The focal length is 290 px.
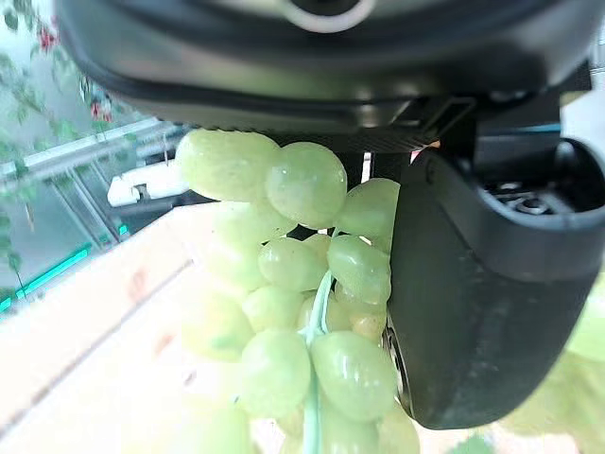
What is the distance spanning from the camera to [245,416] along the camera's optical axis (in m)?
0.086

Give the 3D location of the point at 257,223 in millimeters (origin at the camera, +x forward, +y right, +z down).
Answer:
(89, -19, -5)

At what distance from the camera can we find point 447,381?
6.9cm

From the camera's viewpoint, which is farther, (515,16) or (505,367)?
(505,367)

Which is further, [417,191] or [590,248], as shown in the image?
[417,191]

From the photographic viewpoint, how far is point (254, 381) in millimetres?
75

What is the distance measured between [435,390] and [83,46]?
0.100m

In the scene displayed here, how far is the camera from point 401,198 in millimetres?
75

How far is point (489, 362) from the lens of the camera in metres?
0.062

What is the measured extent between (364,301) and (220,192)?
0.053m

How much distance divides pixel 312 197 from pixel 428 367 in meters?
0.053

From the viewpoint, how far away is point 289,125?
0.063 m

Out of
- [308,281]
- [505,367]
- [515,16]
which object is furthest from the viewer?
[308,281]

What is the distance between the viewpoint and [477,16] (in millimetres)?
39

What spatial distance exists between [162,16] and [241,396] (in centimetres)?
8.3

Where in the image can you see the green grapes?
(303, 284)

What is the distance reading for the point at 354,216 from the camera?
8.7 centimetres

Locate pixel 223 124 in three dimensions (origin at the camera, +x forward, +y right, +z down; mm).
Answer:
(64, -21, -26)
